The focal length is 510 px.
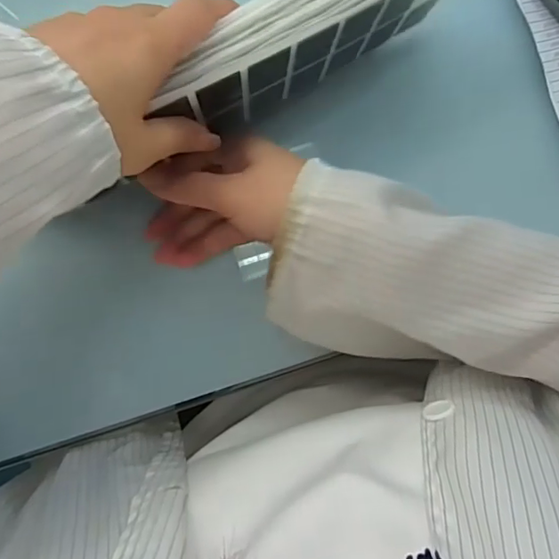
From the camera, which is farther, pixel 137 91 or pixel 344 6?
pixel 344 6

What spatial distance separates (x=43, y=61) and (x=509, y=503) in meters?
0.266

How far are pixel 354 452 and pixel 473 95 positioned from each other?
257 mm

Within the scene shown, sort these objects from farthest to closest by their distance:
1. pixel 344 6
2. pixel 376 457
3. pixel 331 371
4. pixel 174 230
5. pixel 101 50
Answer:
pixel 331 371 > pixel 174 230 > pixel 376 457 > pixel 344 6 > pixel 101 50

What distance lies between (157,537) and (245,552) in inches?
1.56

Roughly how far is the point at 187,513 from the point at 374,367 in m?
0.184

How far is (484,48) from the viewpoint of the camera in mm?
340

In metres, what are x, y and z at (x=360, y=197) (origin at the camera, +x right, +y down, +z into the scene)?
(0.041, -0.043, 0.251)

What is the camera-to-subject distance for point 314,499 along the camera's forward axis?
0.833 feet

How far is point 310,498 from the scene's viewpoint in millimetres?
255

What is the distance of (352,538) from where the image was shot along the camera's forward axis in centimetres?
24.0

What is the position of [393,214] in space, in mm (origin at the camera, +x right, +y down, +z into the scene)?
(58, -34, 253)

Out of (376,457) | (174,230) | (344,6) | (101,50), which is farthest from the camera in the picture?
(174,230)

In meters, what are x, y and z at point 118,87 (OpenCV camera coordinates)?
(-0.065, -0.080, 0.204)

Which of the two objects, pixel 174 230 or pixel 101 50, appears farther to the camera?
pixel 174 230

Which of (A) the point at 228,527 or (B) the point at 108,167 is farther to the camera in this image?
(A) the point at 228,527

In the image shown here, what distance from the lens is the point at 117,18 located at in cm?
21.5

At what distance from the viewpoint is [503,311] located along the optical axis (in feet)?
0.863

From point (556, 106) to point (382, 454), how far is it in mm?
256

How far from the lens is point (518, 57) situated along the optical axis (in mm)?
332

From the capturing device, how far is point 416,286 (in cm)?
25.9

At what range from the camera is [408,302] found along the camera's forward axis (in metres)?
0.263

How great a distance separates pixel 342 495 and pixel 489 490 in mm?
67
